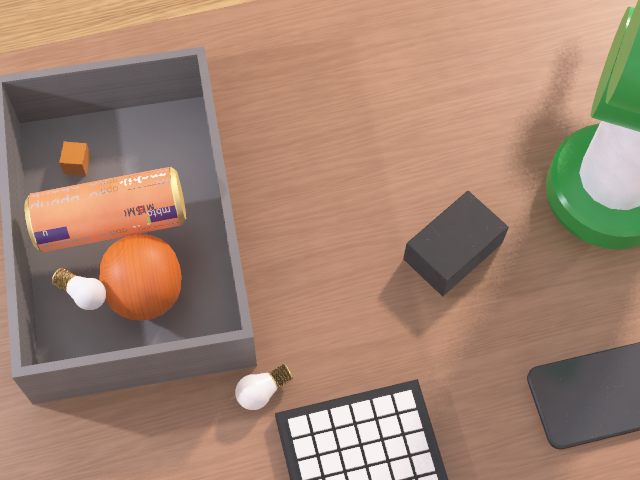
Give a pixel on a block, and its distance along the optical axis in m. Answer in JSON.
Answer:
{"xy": [74, 158], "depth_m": 1.013}

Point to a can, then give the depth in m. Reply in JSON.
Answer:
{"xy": [105, 209], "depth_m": 0.916}

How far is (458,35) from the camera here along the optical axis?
1114 mm

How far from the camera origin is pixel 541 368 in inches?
37.28

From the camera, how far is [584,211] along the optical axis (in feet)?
3.236

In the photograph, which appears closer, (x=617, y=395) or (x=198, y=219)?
(x=617, y=395)

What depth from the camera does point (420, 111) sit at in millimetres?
1072

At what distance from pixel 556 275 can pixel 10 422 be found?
1.687 feet

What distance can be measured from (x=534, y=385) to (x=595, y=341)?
7.7cm

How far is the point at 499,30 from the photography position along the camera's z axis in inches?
44.02

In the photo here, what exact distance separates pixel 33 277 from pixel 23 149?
140 mm

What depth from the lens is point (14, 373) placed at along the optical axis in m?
0.867

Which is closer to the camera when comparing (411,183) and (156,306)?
(156,306)

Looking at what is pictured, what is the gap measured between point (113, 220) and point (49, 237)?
5.7 centimetres

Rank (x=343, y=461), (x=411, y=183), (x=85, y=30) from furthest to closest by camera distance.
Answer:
(x=85, y=30) → (x=411, y=183) → (x=343, y=461)

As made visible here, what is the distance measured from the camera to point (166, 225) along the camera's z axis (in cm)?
93.5

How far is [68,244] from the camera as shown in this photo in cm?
93.1

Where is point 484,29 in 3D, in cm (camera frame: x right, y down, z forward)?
(17.4, -22.3, 111.8)

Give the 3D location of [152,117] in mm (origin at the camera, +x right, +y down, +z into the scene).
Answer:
(-168, -123, 1060)
